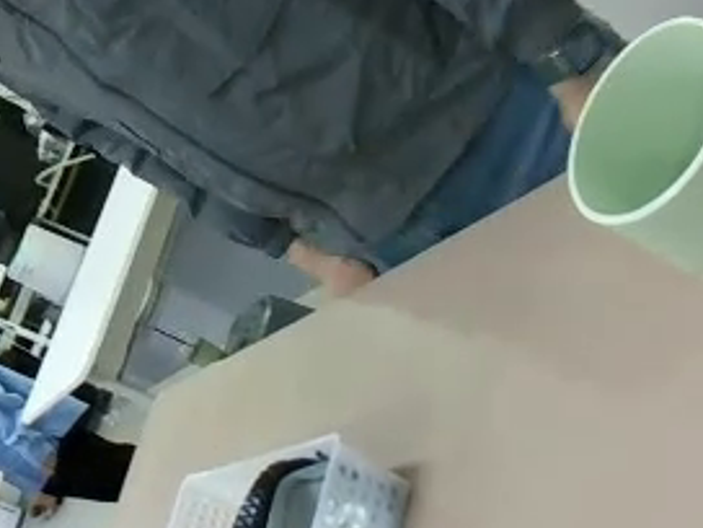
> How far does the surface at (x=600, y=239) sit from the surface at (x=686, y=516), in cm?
23.4 centimetres.
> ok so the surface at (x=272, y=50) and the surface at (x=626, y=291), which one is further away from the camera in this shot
The surface at (x=272, y=50).
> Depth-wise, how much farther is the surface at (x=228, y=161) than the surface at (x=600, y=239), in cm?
20.1 centimetres.
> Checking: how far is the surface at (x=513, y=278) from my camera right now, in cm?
75.5 centimetres.
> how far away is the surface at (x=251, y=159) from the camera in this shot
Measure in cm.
83.8 centimetres.
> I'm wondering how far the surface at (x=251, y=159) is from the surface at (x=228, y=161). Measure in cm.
2.8 centimetres.
